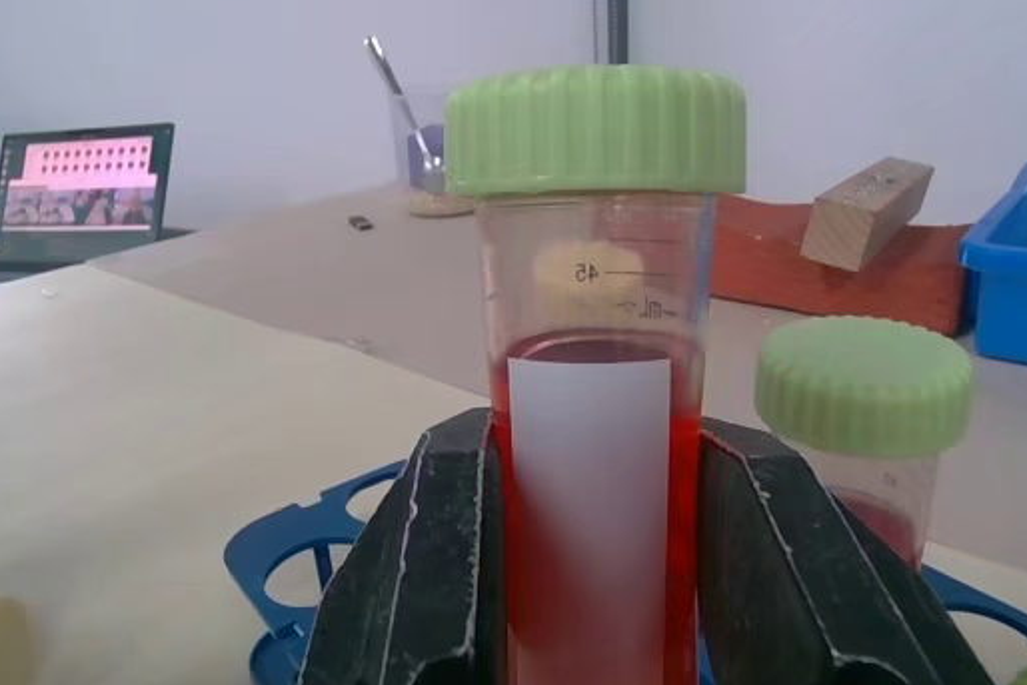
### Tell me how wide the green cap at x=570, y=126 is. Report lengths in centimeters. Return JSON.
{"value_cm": 1.1}

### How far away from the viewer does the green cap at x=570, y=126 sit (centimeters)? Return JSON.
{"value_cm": 6.9}

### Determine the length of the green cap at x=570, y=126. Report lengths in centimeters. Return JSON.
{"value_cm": 2.9}

